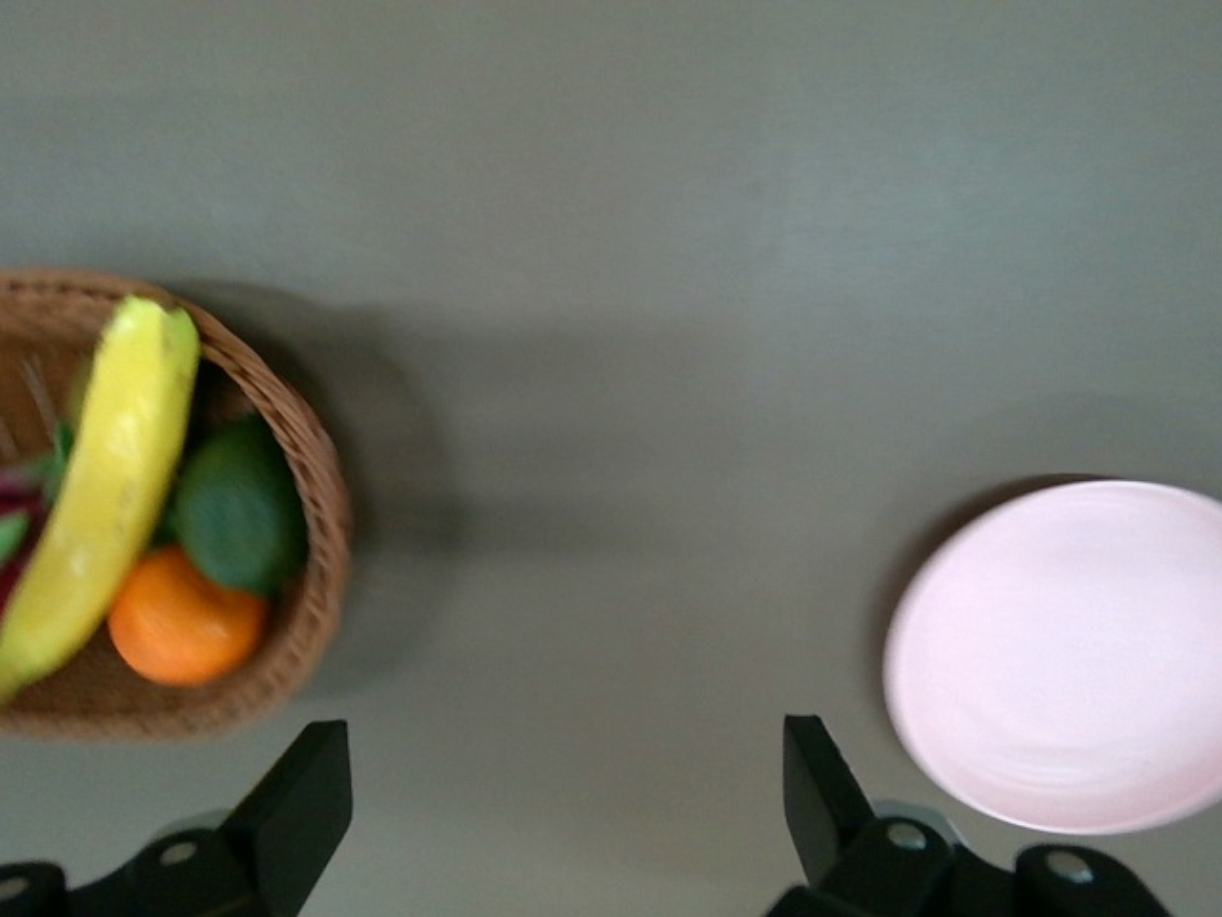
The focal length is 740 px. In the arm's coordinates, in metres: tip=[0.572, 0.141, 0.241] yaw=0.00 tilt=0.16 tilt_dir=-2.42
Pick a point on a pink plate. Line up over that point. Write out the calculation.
Pink plate: pixel (1054, 644)
Where the gripper would land: (645, 473)
Offset right in the picture ≈ 0.218 m
Offset up in the picture ≈ -0.089 m
Picture right, in the arm's axes = (cos(yaw), sin(yaw)) = (cos(0.00), sin(0.00)) = (1.000, 0.000)
Picture up, in the arm's axes = (-sin(yaw), cos(yaw)) = (0.000, 1.000)
Move = offset right * picture right + offset up * picture up = 0.218 * (1.000, 0.000) + (-0.089) * (0.000, 1.000) = (0.218, -0.089) m
New position = tip + move = (0.572, 0.141) + (0.218, -0.089) = (0.790, 0.052) m
Distance to move = sqrt(0.218^2 + (-0.089)^2) = 0.235 m
Lined up already (within 0.02 m)? 0.235 >= 0.02, so no
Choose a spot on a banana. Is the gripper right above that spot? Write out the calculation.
Banana: pixel (146, 358)
Where the gripper would land: (645, 473)
Offset right in the picture ≈ -0.203 m
Offset up in the picture ≈ 0.071 m
Picture right, in the arm's axes = (cos(yaw), sin(yaw)) = (cos(0.00), sin(0.00)) = (1.000, 0.000)
Picture up, in the arm's axes = (-sin(yaw), cos(yaw)) = (0.000, 1.000)
Move = offset right * picture right + offset up * picture up = -0.203 * (1.000, 0.000) + 0.071 * (0.000, 1.000) = (-0.203, 0.071) m
New position = tip + move = (0.572, 0.141) + (-0.203, 0.071) = (0.369, 0.212) m
Distance to move = sqrt((-0.203)^2 + 0.071^2) = 0.215 m
Lined up (within 0.02 m)? 0.215 >= 0.02, so no
